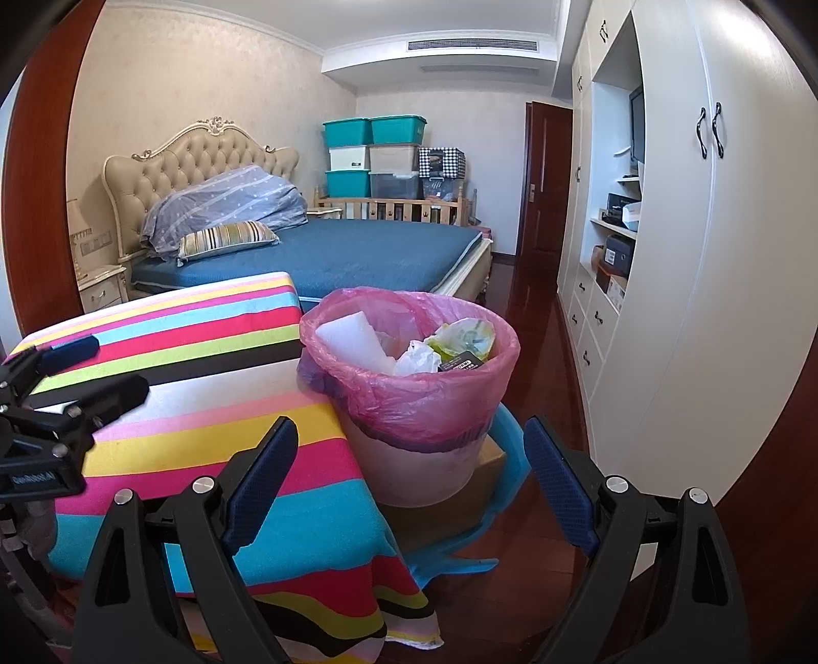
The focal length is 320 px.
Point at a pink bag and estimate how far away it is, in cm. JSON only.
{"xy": [422, 411], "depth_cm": 25.4}
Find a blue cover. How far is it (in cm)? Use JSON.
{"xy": [325, 254], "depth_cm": 126.3}
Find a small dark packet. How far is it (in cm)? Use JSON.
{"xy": [467, 360], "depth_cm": 30.2}
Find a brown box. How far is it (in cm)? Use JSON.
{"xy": [415, 526], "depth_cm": 42.7}
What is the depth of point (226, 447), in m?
0.21
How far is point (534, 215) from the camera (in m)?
3.38
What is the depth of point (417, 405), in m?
0.25
